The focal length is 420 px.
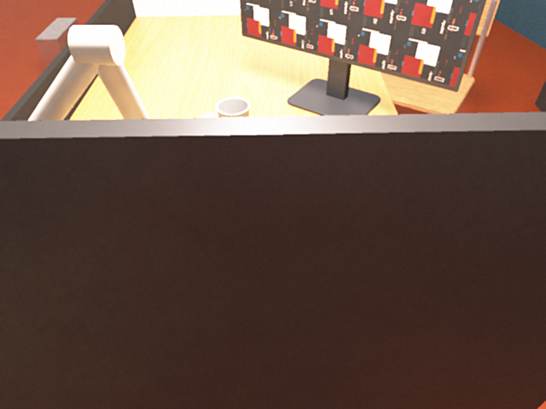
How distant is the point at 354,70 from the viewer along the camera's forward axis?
1294mm

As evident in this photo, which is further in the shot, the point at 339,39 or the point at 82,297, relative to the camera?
the point at 339,39

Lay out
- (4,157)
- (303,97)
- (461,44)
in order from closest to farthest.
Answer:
(4,157), (461,44), (303,97)

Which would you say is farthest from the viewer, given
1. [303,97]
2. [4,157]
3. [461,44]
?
[303,97]

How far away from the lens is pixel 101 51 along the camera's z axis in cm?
56.6

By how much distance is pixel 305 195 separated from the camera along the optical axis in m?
0.286

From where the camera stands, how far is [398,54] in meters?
0.970

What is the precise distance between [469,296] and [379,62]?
0.772m

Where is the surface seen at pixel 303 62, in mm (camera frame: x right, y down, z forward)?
(97, -453, 1340)

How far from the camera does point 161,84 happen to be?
1.248 m

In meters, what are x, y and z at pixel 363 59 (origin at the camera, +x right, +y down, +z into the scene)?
(0.220, -0.356, 1.028)

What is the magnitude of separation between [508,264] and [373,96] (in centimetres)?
89.0

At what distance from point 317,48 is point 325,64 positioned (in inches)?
9.95

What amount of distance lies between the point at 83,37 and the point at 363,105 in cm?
74.9

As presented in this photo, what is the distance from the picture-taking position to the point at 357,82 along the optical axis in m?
1.238

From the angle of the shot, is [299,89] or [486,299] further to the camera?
[299,89]

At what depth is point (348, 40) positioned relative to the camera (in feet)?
3.352

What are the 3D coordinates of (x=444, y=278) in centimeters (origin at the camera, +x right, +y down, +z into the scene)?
(14.4, 6.2, 35.0)

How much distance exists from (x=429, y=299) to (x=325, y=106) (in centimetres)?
82.3

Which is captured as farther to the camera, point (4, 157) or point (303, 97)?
point (303, 97)

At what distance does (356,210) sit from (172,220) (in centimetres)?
13.1

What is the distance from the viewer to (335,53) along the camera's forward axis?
1.062 meters

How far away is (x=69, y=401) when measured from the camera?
1.713ft
